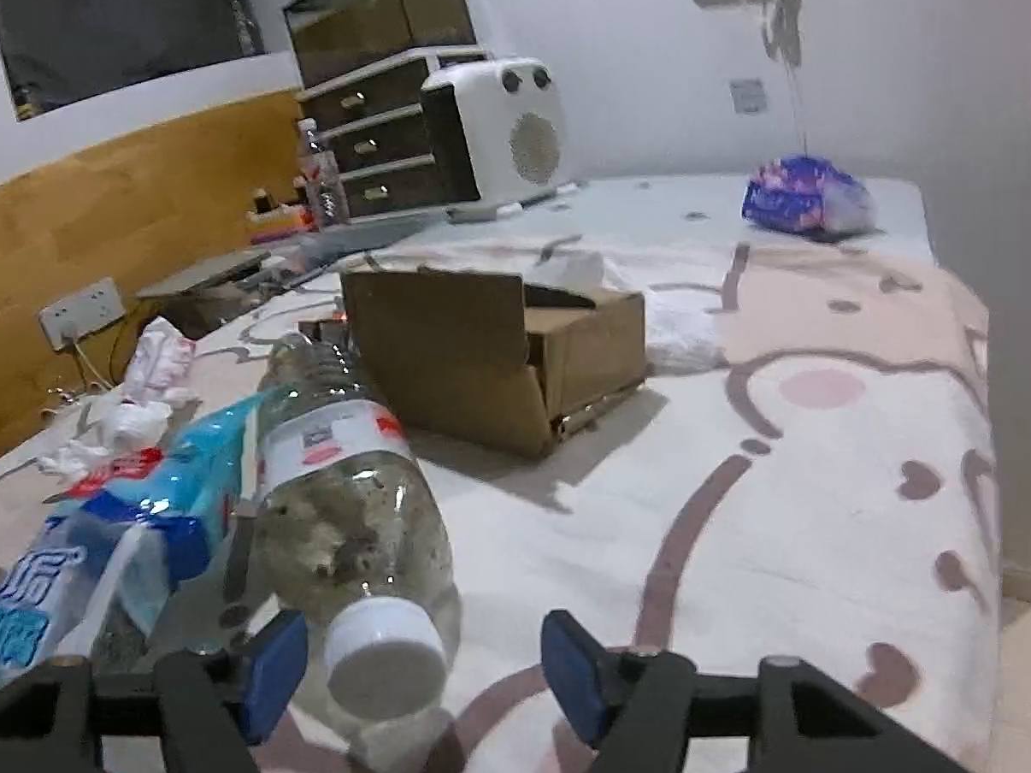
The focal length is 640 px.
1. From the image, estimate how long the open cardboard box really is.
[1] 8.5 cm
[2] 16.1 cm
[2]
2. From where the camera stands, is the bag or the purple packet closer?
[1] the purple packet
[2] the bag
[2]
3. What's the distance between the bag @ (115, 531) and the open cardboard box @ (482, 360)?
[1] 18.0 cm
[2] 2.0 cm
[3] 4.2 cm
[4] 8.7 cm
[1]
